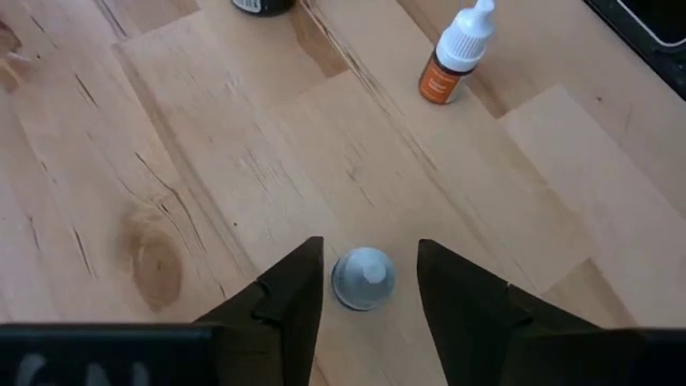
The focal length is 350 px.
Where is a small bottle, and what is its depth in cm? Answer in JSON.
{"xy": [461, 47], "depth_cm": 12.7}
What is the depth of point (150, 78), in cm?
14.9
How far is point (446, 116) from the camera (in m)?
0.156
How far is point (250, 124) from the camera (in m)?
0.146
